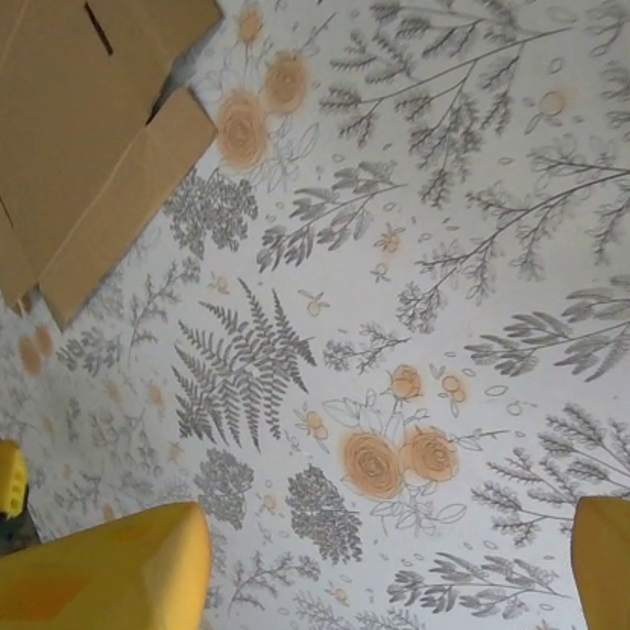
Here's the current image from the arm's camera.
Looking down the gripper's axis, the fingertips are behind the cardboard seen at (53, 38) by 0.358 meters.
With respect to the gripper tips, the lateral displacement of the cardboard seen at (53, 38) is 0.217 meters to the left.
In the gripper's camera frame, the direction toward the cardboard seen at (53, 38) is up.
